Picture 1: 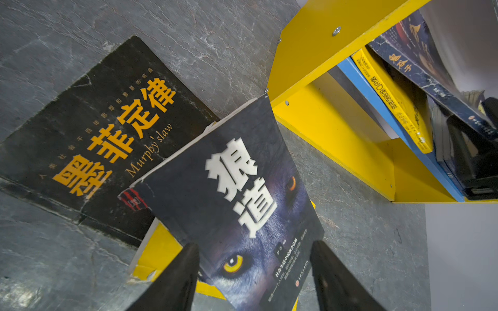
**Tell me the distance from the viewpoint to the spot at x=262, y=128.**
19.1 cm.

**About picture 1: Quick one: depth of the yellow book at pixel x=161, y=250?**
14.0 cm.

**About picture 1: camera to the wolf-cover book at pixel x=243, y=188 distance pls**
17.9 cm.

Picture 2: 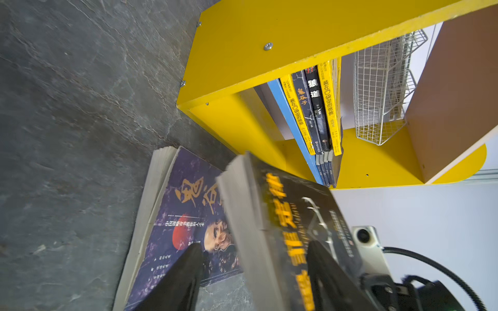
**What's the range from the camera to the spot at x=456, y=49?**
30.7 cm.

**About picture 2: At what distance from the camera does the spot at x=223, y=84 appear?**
21.0 cm.

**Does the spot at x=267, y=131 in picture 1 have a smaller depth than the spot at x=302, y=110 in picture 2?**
Yes.

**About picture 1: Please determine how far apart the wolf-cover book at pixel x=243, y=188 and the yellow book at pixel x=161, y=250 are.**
8.4 cm.

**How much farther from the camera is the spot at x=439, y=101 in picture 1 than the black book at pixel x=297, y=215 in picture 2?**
6.8 cm.

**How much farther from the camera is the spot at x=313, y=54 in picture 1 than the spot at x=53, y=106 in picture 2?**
9.7 cm.

